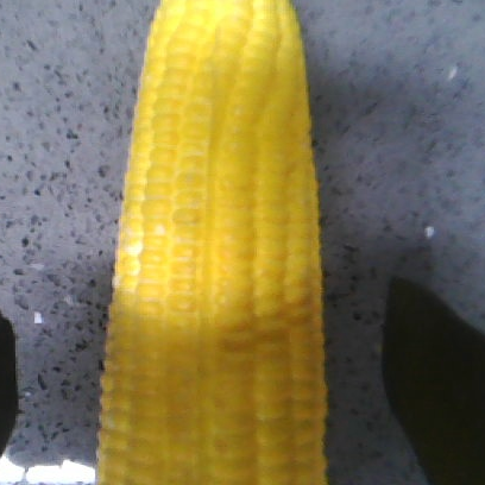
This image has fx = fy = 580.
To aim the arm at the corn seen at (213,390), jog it 0.1cm right and 0.9cm down.
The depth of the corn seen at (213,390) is 11.7cm.
